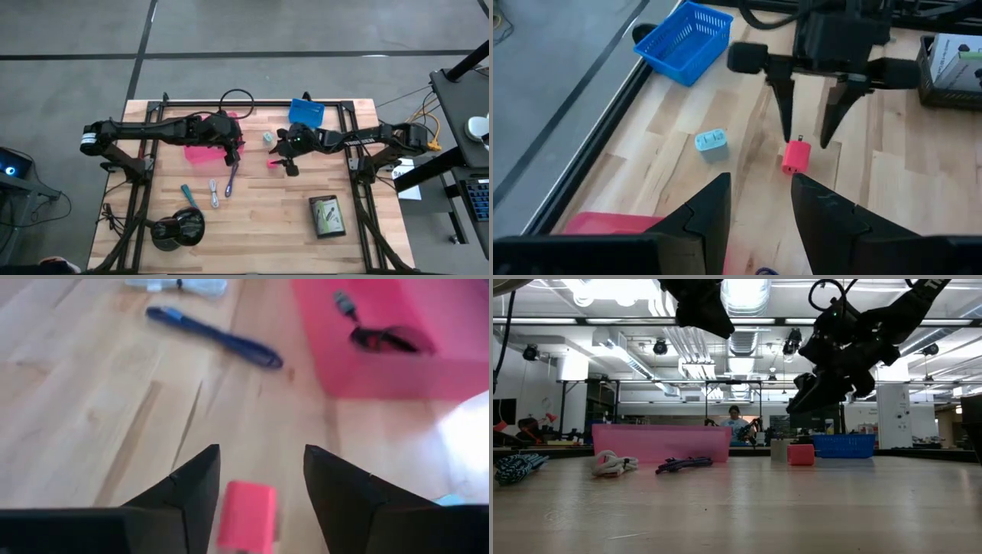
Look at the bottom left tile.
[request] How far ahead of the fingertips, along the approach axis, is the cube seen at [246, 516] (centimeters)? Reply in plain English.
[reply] The remaining forward travel before the fingers are even with the cube seen at [246, 516] is 1.9 centimeters.
